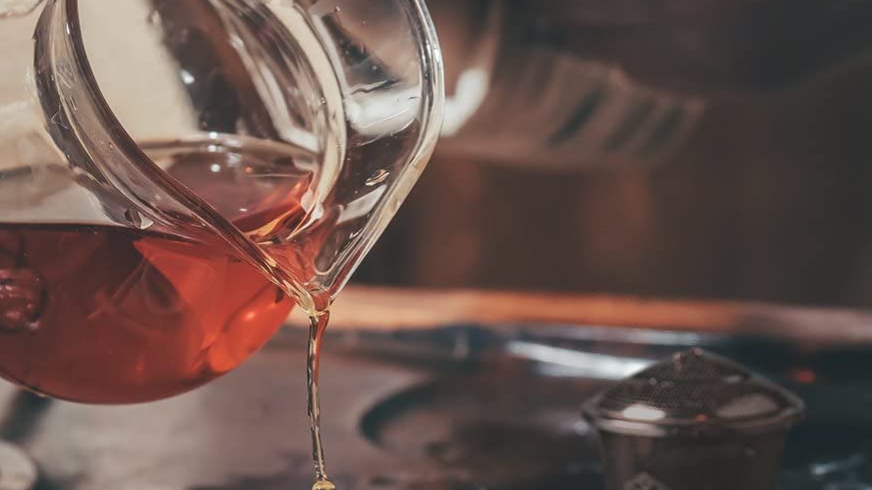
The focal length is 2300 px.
1. From the camera, how far is the infuser lid at 694,400?
The infuser lid at 694,400 sits about 21.1 inches away.
2. Say the depth of pixel 356,142.
About 20.2 inches from the camera.
3. Give me the depth of pixel 85,232.
Roughly 19.5 inches.
4. Looking at this photo, what's the depth of pixel 136,254?
It's about 19.4 inches away.
5. Give me the direct distance from the infuser lid at 694,400 to pixel 105,291.
Estimated: 5.5 inches.
